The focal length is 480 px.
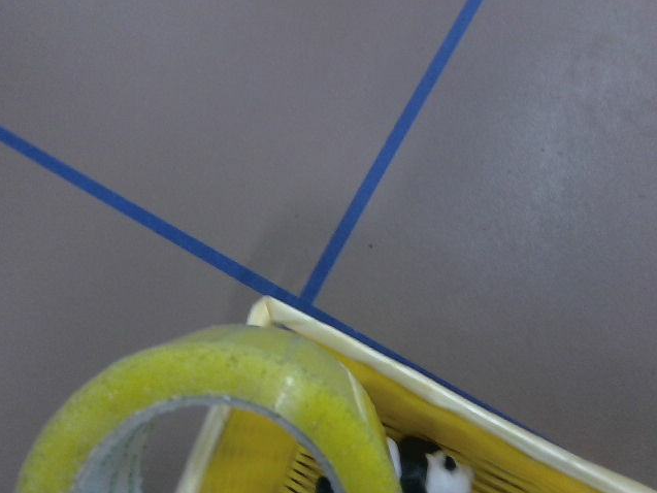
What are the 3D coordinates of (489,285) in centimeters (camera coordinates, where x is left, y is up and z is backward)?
(-10.2, -2.5, -30.2)

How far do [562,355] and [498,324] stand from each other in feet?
0.13

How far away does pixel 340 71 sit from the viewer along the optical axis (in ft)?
1.13

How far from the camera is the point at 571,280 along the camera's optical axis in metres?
0.30

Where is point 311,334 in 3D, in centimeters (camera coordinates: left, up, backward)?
(0.9, -4.6, -24.8)

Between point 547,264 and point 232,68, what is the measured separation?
261 mm

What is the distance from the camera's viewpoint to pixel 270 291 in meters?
0.32

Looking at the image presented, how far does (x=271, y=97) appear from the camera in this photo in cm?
34.8

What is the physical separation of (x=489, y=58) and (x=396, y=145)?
92mm

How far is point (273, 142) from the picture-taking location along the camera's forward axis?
1.115 ft

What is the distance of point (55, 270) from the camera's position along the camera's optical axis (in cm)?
33.8

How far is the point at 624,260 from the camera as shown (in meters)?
0.29

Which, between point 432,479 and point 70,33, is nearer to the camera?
point 432,479

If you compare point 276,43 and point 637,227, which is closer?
point 637,227

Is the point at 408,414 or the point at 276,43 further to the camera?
the point at 276,43

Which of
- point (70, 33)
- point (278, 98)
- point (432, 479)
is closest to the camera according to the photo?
point (432, 479)

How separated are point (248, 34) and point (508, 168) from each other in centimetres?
21.6

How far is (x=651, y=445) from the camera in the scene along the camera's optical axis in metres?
0.27

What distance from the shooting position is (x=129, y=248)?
0.34 m

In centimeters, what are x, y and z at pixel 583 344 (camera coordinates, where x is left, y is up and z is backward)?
(-15.4, -6.0, -28.8)

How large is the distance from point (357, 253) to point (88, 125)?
22.8 centimetres

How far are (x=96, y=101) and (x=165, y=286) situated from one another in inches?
6.23

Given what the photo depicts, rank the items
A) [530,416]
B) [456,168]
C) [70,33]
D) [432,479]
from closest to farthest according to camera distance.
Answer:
[432,479]
[530,416]
[456,168]
[70,33]
